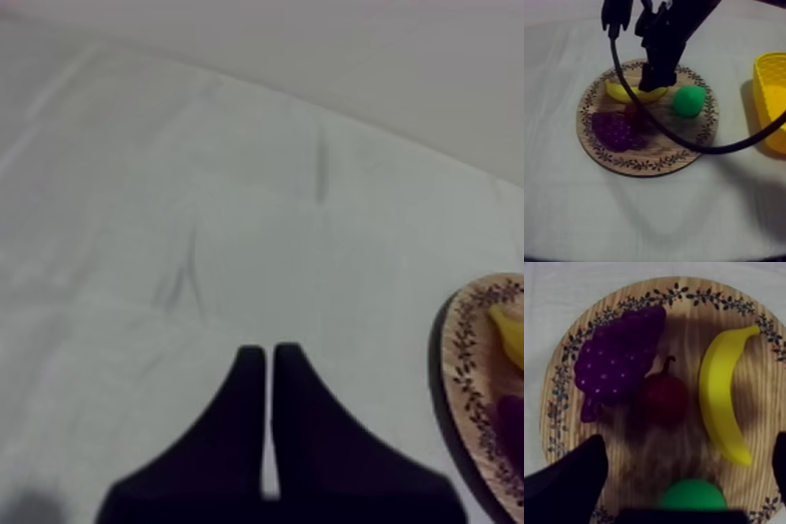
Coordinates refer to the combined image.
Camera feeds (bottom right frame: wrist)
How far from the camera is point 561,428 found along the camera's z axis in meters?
0.271

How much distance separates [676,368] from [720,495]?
135 mm

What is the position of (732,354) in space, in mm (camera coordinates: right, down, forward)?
(74, -37, 251)

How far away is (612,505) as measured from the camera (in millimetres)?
272

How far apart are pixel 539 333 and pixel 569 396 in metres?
0.080

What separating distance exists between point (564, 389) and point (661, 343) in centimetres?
11.2

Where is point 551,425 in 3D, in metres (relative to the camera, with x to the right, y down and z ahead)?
(-0.110, 0.033, 0.270)

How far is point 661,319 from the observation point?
0.258m

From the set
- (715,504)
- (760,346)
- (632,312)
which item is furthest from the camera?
(760,346)

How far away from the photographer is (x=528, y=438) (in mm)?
277

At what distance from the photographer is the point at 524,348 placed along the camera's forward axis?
278 mm

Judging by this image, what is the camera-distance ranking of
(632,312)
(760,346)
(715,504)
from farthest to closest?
(760,346) → (632,312) → (715,504)

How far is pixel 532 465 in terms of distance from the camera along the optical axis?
277 mm

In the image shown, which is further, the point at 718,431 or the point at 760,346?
the point at 760,346

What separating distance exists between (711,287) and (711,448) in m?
0.175

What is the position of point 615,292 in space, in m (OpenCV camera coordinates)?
(-0.045, -0.106, 0.275)

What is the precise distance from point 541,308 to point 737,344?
21.7 cm

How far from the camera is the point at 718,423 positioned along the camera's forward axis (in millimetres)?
246

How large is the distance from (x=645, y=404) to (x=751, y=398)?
11.8cm

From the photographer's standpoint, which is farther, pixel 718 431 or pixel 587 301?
pixel 587 301

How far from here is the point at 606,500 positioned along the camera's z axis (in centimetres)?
27.2

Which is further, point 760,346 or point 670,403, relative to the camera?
point 760,346

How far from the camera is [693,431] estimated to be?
279 mm
